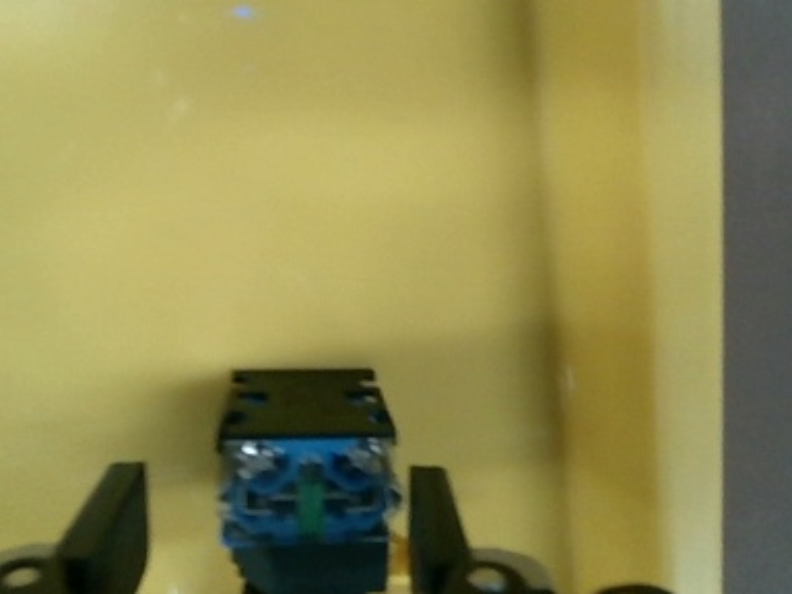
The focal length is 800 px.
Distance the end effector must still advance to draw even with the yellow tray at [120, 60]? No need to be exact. 8 millimetres
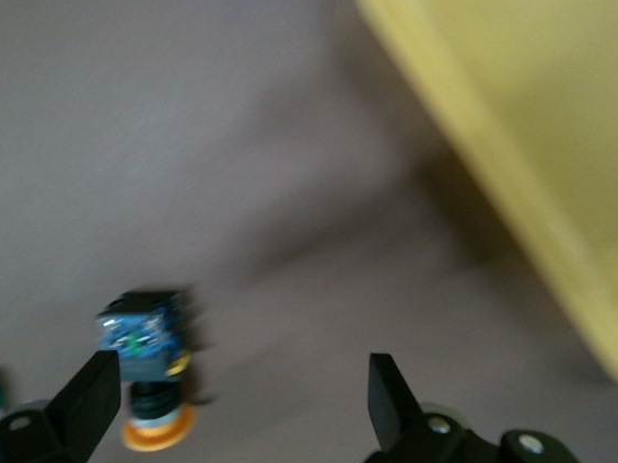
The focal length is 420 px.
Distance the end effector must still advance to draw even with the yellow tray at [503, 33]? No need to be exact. 41 millimetres
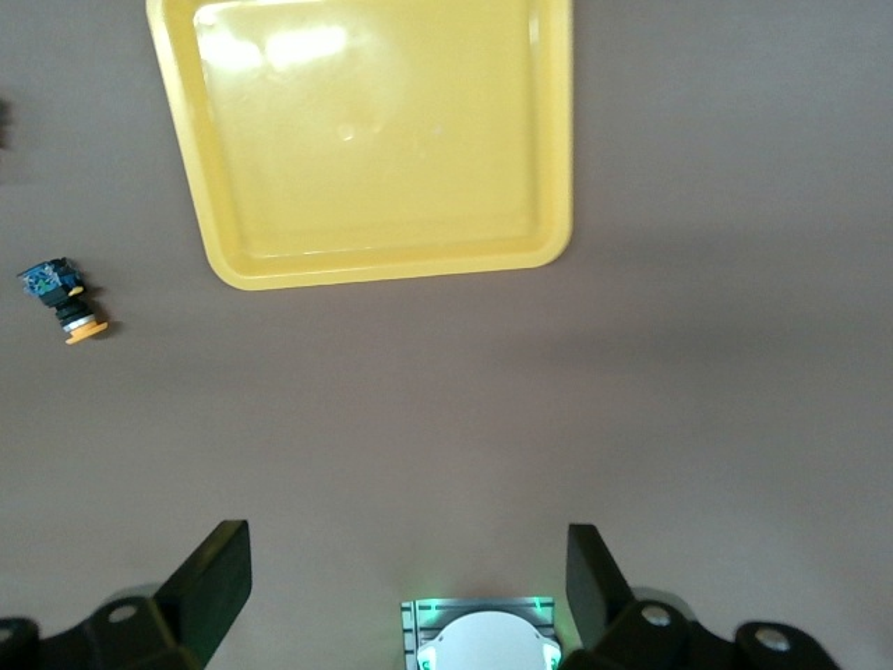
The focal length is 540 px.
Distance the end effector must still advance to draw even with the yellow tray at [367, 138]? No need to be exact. 347 millimetres
